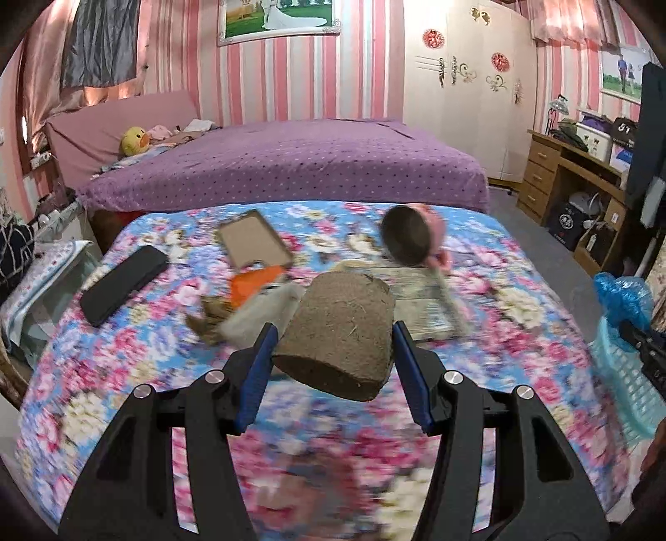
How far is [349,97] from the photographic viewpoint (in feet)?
7.77

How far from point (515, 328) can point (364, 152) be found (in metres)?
0.88

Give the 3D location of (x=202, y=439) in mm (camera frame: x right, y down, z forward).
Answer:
(-32, 43, 47)

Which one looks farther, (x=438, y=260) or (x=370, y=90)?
(x=370, y=90)

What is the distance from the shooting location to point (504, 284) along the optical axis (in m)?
0.28

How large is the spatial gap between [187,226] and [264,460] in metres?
0.38

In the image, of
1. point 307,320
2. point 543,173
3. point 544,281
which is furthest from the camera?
point 543,173

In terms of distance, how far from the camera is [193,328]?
204mm

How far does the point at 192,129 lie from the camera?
2.10 metres

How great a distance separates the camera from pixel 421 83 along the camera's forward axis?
176.1cm

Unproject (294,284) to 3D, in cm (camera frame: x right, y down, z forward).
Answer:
(-3.4, 1.7, 23.2)

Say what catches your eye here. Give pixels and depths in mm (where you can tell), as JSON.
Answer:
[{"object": "basket", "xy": [624, 375]}, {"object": "black phone", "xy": [124, 282], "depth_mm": 263}, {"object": "blue bag", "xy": [622, 294]}, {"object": "phone case", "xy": [254, 244], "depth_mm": 347}, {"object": "floral-covered table", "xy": [124, 375], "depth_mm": 175}]

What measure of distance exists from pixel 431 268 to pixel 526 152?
2940 millimetres

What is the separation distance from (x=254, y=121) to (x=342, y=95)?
101.0cm

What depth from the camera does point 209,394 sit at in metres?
0.06

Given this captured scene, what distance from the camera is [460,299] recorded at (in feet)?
0.88

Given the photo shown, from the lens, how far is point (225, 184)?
0.91 meters

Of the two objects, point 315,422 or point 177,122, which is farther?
point 177,122
